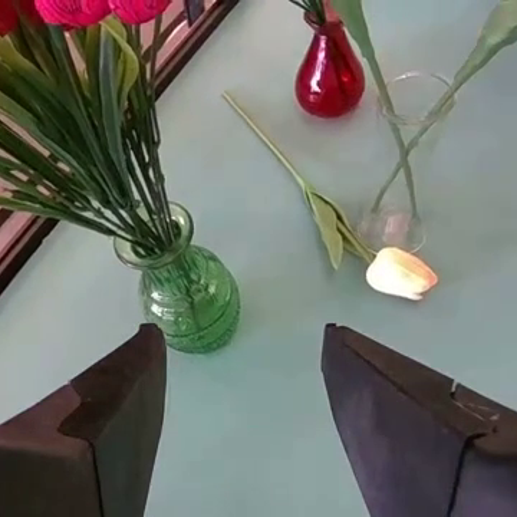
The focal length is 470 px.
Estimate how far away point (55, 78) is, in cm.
15.7
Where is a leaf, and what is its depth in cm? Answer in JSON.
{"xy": [320, 206], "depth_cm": 40.8}
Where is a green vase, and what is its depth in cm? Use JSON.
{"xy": [190, 292], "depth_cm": 31.2}
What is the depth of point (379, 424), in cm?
7.9
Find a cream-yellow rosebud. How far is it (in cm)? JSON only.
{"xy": [399, 275], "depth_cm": 34.5}
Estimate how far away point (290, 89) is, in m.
0.51
